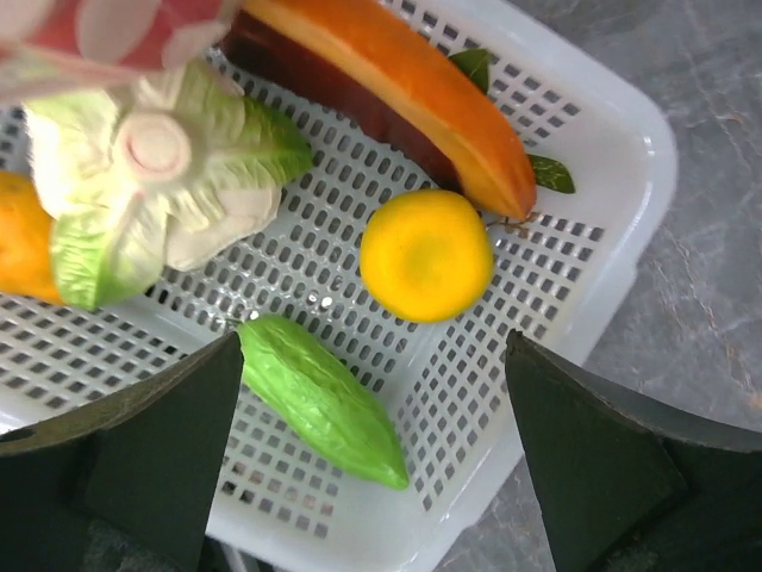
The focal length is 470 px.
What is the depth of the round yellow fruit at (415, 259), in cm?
24.9
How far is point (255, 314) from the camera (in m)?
0.305
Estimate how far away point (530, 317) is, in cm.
23.7
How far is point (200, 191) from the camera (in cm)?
22.4
